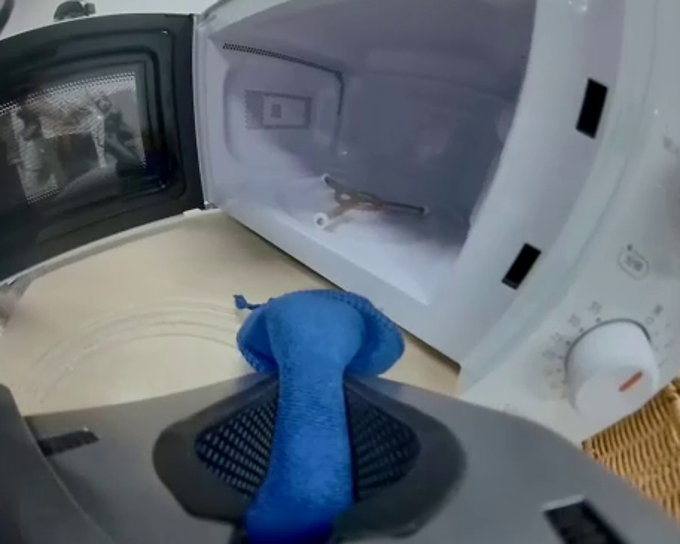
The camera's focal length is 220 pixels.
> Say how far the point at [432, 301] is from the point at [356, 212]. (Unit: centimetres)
16.0 cm
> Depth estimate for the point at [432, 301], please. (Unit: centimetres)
14.3 cm
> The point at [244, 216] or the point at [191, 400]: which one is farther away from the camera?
The point at [244, 216]
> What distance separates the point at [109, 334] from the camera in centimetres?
11.9 cm
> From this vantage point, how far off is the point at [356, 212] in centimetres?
26.8 cm
